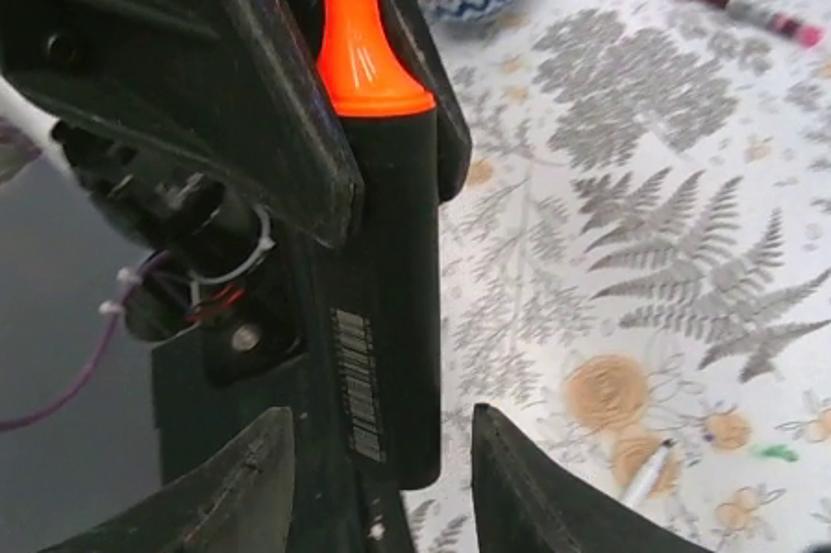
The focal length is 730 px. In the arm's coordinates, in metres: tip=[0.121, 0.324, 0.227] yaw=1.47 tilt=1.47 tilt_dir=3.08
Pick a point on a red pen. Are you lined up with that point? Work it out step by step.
Red pen: at (741, 8)
Where the gripper would land if lowered vertically: (382, 423)
Offset right in the picture ≈ 0.148 m
Offset up in the picture ≈ 0.333 m
Picture right, in the arm's axes = (cos(yaw), sin(yaw)) = (cos(1.47), sin(1.47)) = (0.101, 0.995)
Picture up, in the arm's axes = (-sin(yaw), cos(yaw)) = (-0.995, 0.101)
Move = offset right × picture right + offset up × picture up = 0.148 × (0.101, 0.995) + 0.333 × (-0.995, 0.101) = (-0.316, 0.181) m
New position = tip + move = (0.121, 0.324) + (-0.316, 0.181) = (-0.195, 0.505) m
Distance to move = √((-0.316)² + 0.181²) = 0.364 m
Lined up (within 0.02 m)? 0.364 ≥ 0.02, so no
